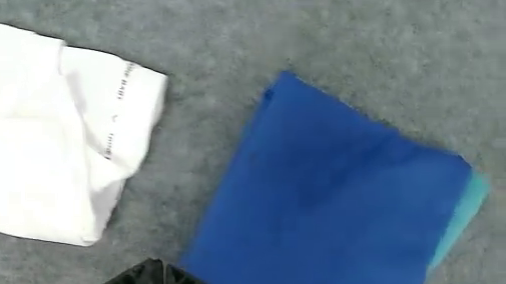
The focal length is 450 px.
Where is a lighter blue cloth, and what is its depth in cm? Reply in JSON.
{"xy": [466, 209], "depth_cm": 30.6}
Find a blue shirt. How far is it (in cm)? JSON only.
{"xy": [330, 249], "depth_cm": 28.0}
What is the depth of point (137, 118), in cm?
27.9
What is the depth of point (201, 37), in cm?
30.9
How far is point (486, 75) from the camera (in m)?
0.35
